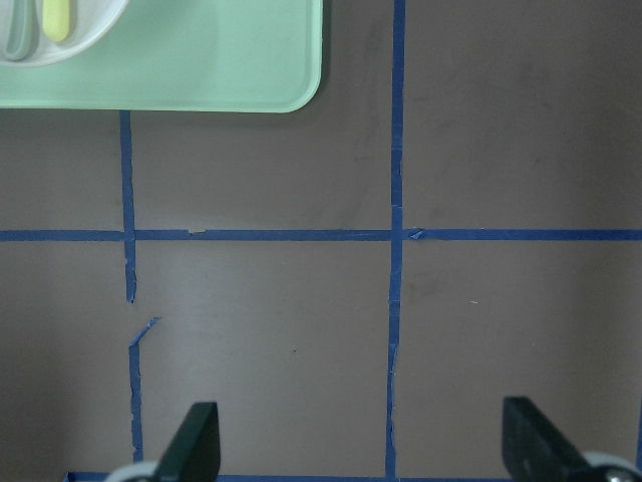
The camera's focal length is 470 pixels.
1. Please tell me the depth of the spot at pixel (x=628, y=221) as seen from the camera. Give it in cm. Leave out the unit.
41.4
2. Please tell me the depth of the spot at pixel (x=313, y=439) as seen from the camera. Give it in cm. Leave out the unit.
44.4
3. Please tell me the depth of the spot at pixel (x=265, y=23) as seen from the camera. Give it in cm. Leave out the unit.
39.8
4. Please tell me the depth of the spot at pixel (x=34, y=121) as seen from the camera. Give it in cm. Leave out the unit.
41.5
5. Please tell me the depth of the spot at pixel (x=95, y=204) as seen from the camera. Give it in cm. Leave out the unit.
42.2
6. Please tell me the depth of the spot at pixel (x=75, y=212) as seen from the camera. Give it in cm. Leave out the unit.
42.4
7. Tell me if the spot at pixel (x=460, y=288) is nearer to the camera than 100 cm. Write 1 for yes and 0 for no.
1
